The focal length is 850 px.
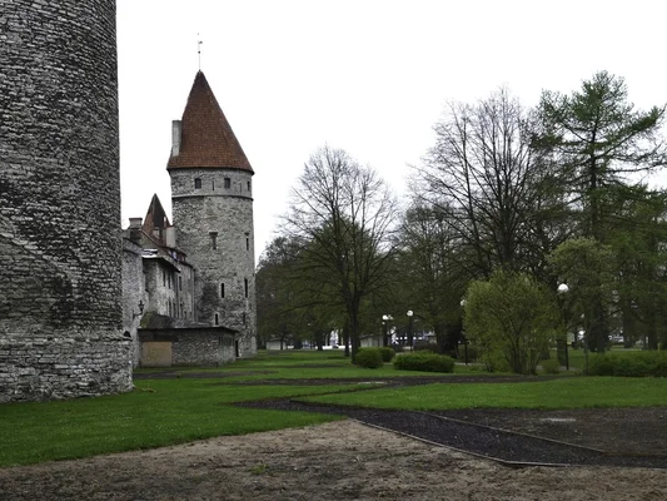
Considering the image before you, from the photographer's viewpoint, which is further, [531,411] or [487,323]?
[487,323]

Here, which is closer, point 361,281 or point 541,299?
point 541,299

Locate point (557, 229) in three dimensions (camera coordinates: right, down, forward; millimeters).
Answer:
(10610, -978, 40151)

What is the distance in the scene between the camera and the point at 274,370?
38317 millimetres

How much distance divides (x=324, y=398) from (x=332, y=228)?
94.8 feet

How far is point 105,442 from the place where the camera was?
43.8ft

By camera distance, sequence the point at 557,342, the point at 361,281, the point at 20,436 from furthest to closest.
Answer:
the point at 361,281, the point at 557,342, the point at 20,436

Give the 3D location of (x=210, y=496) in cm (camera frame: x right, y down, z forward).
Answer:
(-133, 266, 922)

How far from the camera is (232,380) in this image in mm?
30391

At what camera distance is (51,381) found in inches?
870

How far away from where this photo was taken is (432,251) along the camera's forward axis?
4690 centimetres

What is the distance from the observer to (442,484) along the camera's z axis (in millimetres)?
9657

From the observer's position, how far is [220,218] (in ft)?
201

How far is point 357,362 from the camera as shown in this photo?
41051 mm

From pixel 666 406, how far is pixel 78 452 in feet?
39.6

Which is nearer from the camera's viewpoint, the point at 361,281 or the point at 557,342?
the point at 557,342

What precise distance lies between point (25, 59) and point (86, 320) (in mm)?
7033

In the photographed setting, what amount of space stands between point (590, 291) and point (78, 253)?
19268mm

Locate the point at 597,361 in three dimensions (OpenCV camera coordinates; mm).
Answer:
(9149, 3837, 29356)

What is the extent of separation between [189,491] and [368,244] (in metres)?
42.0

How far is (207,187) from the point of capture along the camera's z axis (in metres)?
61.1

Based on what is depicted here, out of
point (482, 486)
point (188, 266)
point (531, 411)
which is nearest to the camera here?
point (482, 486)

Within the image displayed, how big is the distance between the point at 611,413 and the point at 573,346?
45.2 meters
